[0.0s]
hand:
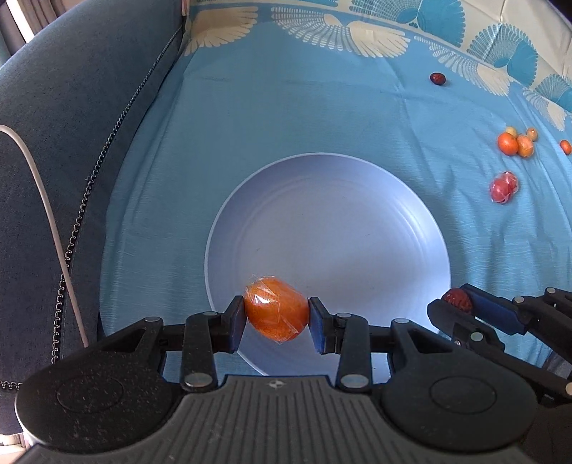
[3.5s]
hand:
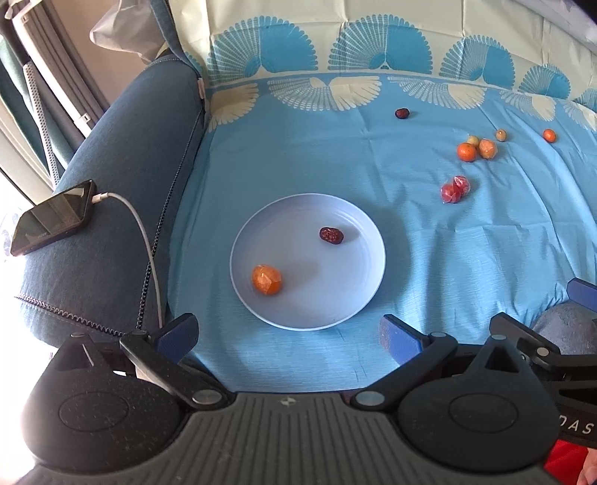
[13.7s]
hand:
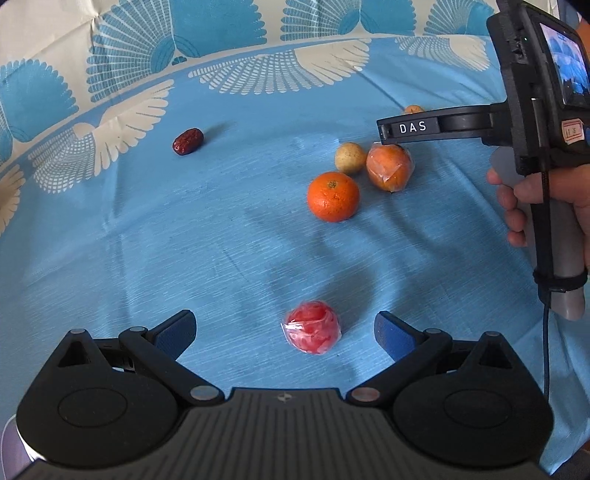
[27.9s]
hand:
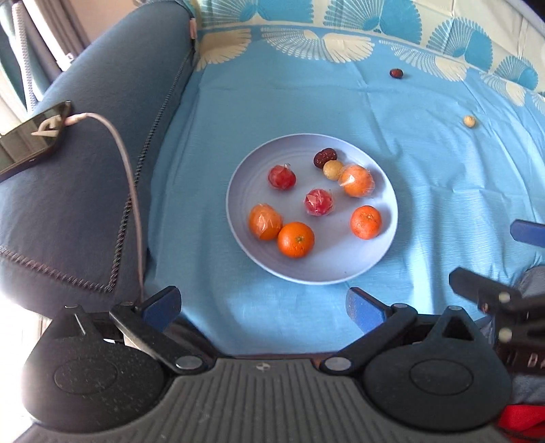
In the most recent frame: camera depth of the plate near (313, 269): 25.9 centimetres
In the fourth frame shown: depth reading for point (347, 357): 6.2 centimetres
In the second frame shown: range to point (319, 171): 45.1 centimetres
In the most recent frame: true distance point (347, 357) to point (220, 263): 22.0 centimetres
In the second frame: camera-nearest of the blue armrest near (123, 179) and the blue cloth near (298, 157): The blue armrest
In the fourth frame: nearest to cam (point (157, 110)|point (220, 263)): Point (220, 263)
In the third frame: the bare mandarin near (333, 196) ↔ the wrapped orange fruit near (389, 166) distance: 5.1 centimetres
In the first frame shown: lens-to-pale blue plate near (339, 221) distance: 22.3 centimetres
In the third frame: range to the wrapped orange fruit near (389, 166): 18.8 centimetres
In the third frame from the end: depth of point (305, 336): 31.7 centimetres
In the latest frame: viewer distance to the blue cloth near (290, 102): 38.2 centimetres
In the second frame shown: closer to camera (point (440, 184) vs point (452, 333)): Point (452, 333)
